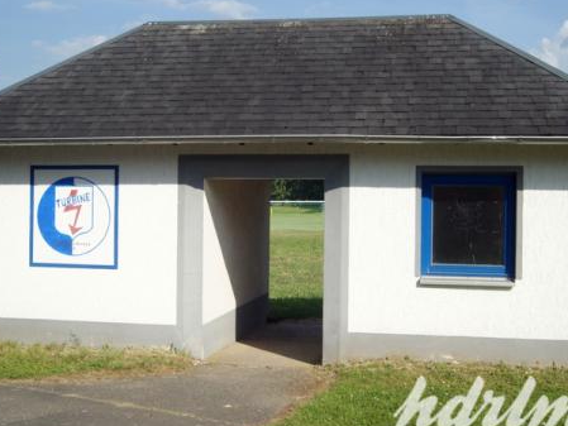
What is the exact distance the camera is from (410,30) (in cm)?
1203

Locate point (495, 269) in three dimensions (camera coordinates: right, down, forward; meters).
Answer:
(2.71, 0.73, 10.18)

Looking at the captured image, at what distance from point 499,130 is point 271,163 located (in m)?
2.94

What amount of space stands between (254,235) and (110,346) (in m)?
3.43

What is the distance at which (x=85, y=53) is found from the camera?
12.6 metres

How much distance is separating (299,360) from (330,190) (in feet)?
8.12

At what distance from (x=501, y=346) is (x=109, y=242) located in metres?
5.37

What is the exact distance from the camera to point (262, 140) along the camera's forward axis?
9951 mm

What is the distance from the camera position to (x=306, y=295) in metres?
18.3

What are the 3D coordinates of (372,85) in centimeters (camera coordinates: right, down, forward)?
(122, -176, 1087)

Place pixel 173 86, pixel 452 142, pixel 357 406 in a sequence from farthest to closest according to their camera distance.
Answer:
pixel 173 86 > pixel 452 142 > pixel 357 406

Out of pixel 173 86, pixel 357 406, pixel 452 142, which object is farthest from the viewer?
pixel 173 86

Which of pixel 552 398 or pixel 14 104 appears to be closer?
pixel 552 398

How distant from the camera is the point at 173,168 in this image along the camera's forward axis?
422 inches

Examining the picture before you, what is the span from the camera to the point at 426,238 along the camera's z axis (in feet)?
33.6

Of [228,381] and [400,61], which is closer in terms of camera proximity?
[228,381]

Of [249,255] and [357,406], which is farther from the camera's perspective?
[249,255]

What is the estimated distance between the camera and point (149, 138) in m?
10.2

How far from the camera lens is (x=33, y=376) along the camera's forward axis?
9557mm

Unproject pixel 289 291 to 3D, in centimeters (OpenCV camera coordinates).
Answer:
(12, 189, 1910)

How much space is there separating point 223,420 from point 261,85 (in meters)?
5.16

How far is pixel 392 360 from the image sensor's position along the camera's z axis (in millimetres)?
10167

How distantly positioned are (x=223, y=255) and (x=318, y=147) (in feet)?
8.10
